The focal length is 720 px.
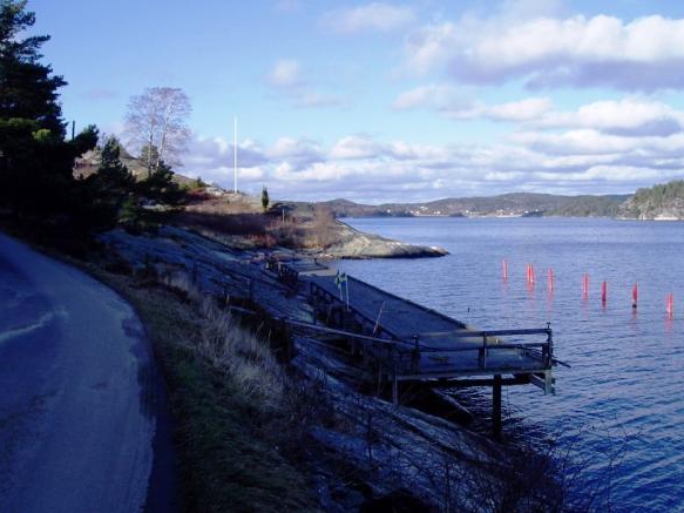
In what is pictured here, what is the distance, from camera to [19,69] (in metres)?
29.2

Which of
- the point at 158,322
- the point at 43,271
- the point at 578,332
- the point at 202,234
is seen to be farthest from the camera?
the point at 202,234

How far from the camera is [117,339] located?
1338cm

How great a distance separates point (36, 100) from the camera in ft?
99.3

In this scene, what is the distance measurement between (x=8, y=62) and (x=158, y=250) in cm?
1146

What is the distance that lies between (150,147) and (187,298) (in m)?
50.4

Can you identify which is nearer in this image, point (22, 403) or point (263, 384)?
point (22, 403)

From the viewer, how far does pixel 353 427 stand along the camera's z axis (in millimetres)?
11280

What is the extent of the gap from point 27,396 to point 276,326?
10486mm

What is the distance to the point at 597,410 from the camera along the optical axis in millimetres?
21369

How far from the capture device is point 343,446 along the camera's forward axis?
9.84 metres

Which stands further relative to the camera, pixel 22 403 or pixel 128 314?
pixel 128 314

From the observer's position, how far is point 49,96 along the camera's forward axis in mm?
30757

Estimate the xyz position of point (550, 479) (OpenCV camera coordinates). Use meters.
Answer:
(2.37, 2.53, 8.17)

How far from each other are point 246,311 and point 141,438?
14.2 m

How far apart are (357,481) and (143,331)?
7.21 metres

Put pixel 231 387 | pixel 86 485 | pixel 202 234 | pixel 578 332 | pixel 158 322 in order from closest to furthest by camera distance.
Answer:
pixel 86 485
pixel 231 387
pixel 158 322
pixel 578 332
pixel 202 234

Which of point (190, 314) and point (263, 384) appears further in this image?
point (190, 314)

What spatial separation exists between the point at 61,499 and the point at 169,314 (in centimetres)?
1093

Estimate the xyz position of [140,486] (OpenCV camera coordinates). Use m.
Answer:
(-1.90, 2.16, 6.83)

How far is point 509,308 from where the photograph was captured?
144ft

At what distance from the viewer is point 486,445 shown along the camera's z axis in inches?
567

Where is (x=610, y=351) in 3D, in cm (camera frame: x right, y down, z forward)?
(1118, 396, 2992)
